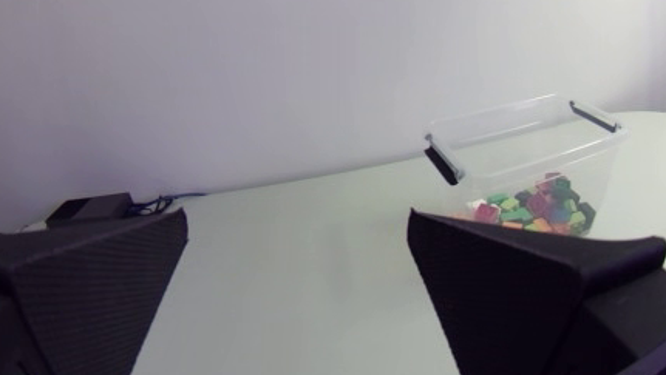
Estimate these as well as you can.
**Question:** How far off is the surface at (74, 215) from whoever took this picture? (in centimetres)
**Answer:** about 70.2 cm

**Question:** Who's farther from the camera here, the surface at (434, 366) or the surface at (183, 119)?
**Answer:** the surface at (183, 119)

**Question:** is the surface at (499, 349) further away than 10 cm from cam
**Answer:** no

**Question:** For my depth test, please say which of the surface at (37, 164) and the surface at (54, 11) is the farther object.
**Answer:** the surface at (37, 164)

**Question:** the depth at the surface at (523, 79)? (in centimetres)
**Answer:** about 73.3 cm

